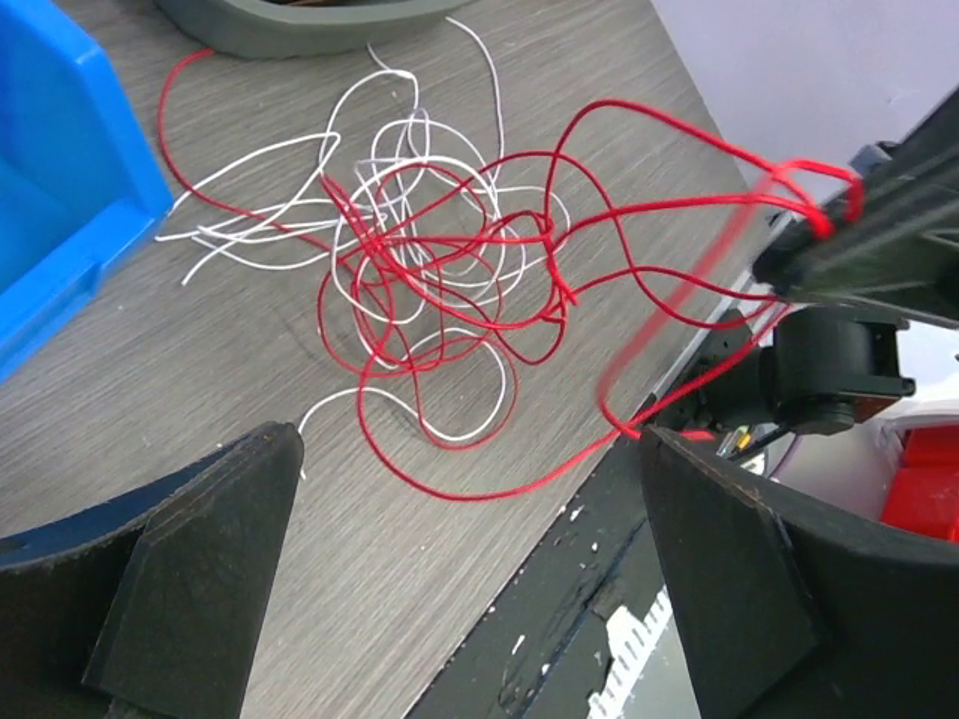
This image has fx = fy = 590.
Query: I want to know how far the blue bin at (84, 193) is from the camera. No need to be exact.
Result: The camera is 0.24 m from the blue bin.
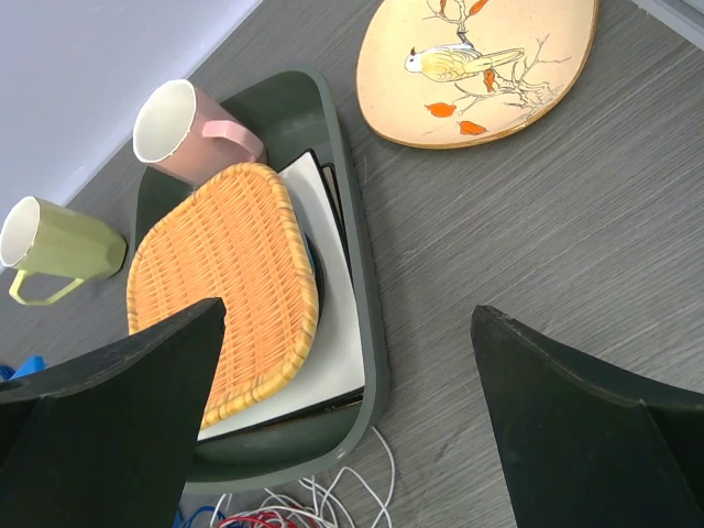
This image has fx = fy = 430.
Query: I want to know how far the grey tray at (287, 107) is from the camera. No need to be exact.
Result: The camera is 0.43 m from the grey tray.
